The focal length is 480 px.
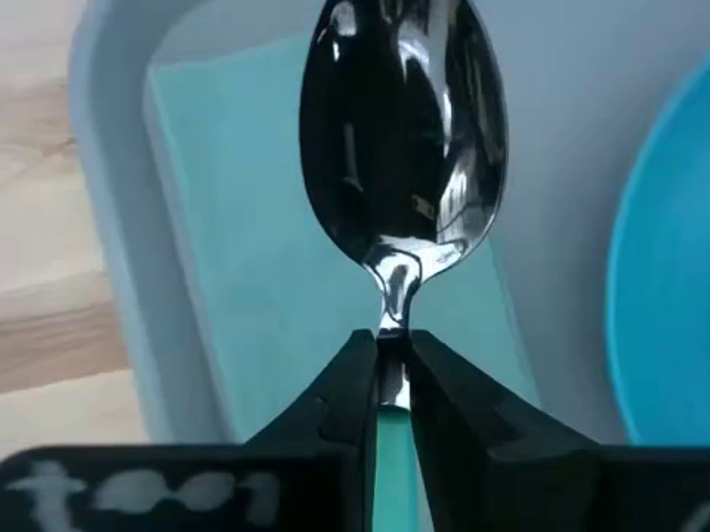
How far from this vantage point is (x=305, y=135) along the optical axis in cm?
10.3

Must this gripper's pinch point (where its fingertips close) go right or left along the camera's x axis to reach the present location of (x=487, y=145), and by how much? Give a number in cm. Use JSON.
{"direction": "right", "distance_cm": 1.9}

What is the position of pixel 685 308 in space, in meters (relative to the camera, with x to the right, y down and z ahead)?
(0.126, 0.016, 0.181)

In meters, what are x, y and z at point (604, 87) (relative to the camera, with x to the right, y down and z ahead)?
(0.103, -0.074, 0.197)

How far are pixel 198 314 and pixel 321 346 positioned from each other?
0.053m

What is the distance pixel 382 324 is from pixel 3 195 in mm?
194

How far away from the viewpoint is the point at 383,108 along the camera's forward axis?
100mm

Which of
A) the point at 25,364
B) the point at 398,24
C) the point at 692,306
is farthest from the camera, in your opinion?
the point at 25,364

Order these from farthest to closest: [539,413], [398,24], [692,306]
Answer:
[692,306]
[398,24]
[539,413]

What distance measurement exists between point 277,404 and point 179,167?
4.21 inches

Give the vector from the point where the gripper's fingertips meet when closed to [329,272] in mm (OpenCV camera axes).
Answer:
(-20, -17, 88)

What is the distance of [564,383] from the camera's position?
0.192 meters

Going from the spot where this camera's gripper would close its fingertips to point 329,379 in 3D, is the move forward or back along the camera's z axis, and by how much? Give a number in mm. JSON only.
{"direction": "back", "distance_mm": 30}

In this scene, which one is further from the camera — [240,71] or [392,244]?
[240,71]

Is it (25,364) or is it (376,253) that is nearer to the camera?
(376,253)

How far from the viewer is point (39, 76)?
0.690 ft

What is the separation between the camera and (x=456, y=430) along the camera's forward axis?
7.0 cm

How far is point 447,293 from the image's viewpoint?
0.192m

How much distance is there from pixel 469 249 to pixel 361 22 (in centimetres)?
5.3

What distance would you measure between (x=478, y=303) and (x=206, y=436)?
0.121 m

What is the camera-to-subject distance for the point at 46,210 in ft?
0.679

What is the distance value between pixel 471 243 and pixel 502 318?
93 mm

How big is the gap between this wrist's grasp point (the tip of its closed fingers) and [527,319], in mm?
104

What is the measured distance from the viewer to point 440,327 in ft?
0.625

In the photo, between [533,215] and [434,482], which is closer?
[434,482]

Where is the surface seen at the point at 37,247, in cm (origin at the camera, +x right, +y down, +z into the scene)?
(-13.8, -0.8, 20.6)

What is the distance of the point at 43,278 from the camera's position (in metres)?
0.205
